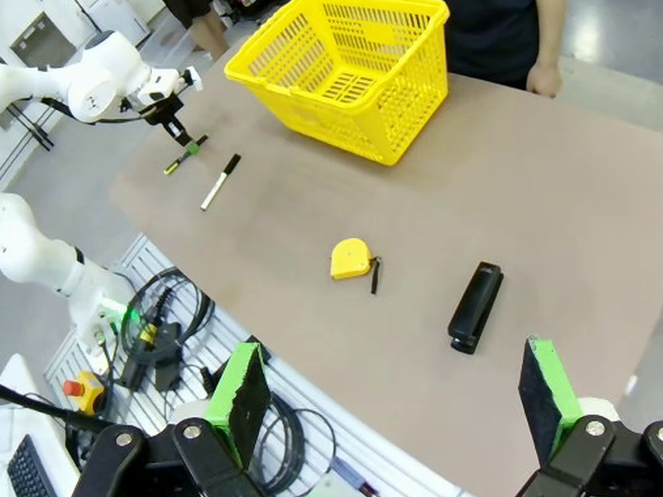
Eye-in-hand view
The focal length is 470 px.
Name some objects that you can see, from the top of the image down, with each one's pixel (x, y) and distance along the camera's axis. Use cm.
yellow tape measure: [352, 257], 70.5 cm
black stapler: [466, 326], 56.6 cm
red emergency stop button: [71, 387], 82.7 cm

